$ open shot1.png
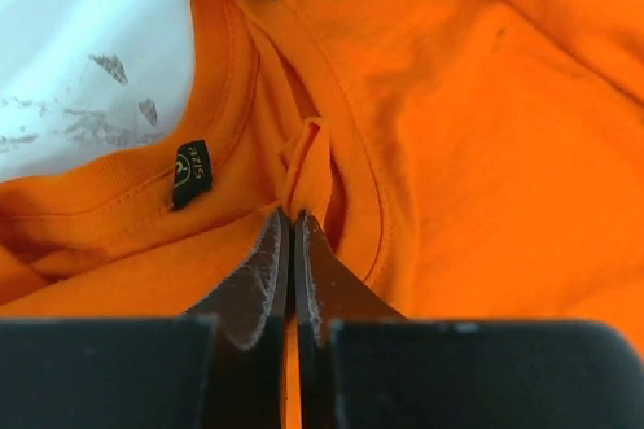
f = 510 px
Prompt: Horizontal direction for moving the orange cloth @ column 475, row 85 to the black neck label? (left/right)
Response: Left

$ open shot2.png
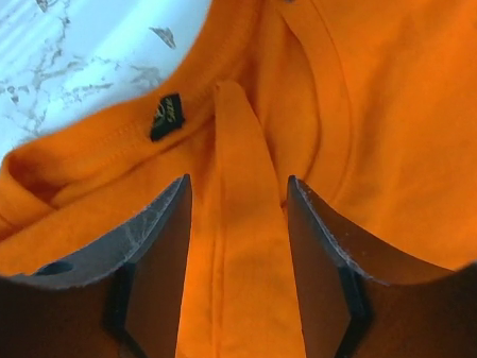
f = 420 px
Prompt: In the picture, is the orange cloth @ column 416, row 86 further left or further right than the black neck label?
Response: Right

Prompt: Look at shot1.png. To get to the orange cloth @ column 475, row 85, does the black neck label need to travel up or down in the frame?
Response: Up

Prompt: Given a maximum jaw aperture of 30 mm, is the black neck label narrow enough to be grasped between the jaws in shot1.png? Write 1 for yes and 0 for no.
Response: 1

